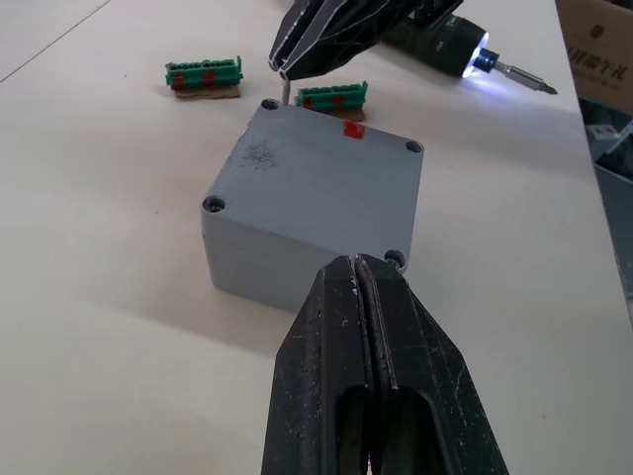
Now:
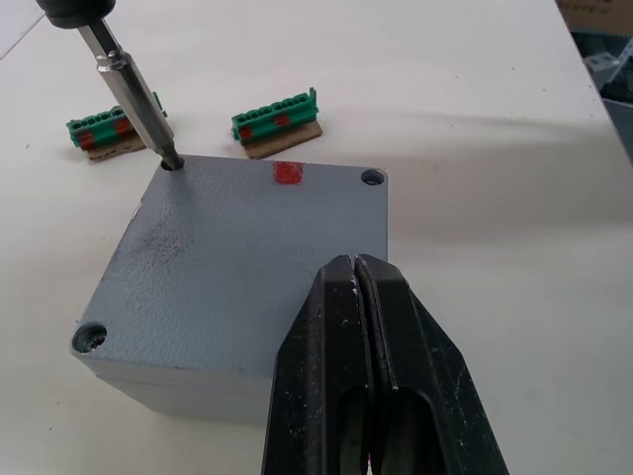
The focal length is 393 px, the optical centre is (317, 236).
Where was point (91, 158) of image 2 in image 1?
[178, 96]
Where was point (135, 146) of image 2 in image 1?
[213, 95]
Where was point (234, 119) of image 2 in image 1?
[300, 91]
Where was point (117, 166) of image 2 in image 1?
[197, 107]
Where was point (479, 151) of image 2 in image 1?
[485, 161]
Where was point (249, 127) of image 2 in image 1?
[311, 100]
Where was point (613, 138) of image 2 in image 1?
[591, 175]
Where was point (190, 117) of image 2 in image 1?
[260, 83]
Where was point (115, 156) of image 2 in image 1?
[196, 100]
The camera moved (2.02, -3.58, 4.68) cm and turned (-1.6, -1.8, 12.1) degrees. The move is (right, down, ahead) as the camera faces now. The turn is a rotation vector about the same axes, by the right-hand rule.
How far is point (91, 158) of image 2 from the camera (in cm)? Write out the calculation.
Match in image 1: (178, 96)
Lens distortion: small
Corrected for the turn = (178, 96) rotated by (1.6, 1.8, -12.1) degrees = (163, 116)
Disparity in x = 163 - 91 = 72 px
Pixels from centre = 163 - 317 = -154 px
Depth = (focal length · move right - pixels from centre · move ahead) / disparity = (393 · 2.02 - (-154) · 4.68) / 72 = (793.86 - (-720.72)) / 72 = 1514.58 / 72 = 21.0 cm
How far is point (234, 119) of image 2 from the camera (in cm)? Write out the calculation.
Match in image 1: (300, 91)
Lens distortion: small
Corrected for the turn = (300, 91) rotated by (1.6, 1.8, -12.1) degrees = (281, 84)
Disparity in x = 281 - 234 = 47 px
Pixels from centre = 281 - 317 = -36 px
Depth = (focal length · move right - pixels from centre · move ahead) / disparity = (393 · 2.02 - (-36) · 4.68) / 47 = (793.86 - (-168.48)) / 47 = 962.34 / 47 = 20.5 cm
